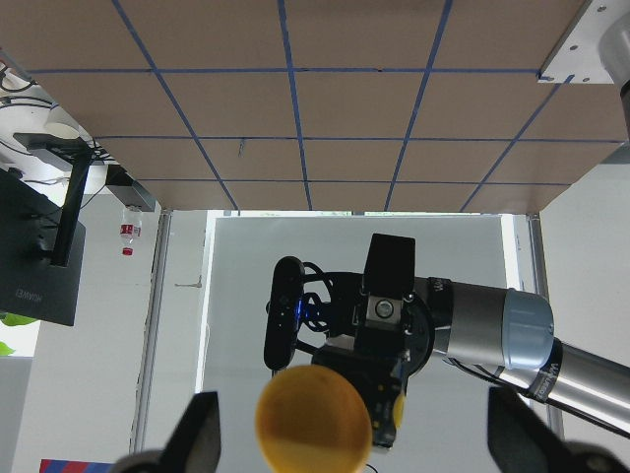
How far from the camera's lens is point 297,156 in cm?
112.0

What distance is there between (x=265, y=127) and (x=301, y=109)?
11.0 cm

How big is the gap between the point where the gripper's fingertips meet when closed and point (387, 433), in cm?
3.2

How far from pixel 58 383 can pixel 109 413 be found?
335 mm

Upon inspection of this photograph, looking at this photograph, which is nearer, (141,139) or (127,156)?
(141,139)

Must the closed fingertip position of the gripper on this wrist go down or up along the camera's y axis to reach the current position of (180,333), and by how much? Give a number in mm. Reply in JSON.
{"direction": "down", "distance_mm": 484}

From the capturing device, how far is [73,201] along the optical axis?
3.951ft

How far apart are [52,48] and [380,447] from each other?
0.840 m

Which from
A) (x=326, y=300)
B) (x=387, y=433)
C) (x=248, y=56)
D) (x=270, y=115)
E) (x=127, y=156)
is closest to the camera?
(x=387, y=433)

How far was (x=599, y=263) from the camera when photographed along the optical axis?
257.1 cm

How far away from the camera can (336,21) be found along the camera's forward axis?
0.689 m

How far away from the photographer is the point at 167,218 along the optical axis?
147.6 centimetres

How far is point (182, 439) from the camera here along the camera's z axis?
4.61 inches

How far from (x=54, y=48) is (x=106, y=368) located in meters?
2.189

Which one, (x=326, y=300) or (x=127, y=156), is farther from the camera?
(x=127, y=156)

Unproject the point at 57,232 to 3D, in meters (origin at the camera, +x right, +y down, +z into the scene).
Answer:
(-0.674, -0.012, 1.188)

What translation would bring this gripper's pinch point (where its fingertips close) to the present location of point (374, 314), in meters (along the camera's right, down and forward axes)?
(0.018, -0.018, 0.073)

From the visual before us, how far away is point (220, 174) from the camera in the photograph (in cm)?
123.2

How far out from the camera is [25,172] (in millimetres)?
1427

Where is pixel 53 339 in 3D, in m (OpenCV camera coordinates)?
(-1.484, 0.579, 2.572)

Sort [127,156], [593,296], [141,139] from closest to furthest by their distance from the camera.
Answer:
[141,139] < [127,156] < [593,296]

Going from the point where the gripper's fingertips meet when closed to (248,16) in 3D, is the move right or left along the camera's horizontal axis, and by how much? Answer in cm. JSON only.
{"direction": "left", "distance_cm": 11.4}

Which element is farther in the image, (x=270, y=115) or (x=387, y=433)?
(x=270, y=115)

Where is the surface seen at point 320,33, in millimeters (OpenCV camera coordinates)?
(5, -316, 715)

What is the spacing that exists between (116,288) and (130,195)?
1.422 metres

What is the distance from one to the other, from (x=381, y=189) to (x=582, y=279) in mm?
1841

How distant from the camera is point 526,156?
1.094 metres
